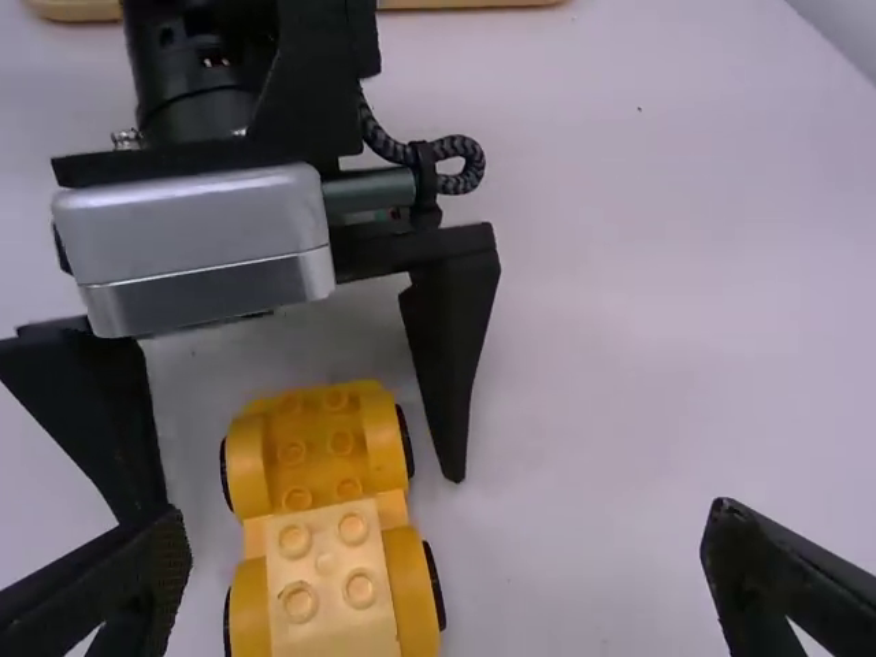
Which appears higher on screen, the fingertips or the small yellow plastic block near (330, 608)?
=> the fingertips
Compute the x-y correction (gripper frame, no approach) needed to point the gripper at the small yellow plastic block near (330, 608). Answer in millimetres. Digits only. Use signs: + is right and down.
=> -29, 50
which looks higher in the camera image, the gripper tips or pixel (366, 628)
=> the gripper tips
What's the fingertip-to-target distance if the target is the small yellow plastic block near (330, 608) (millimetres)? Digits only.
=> 62
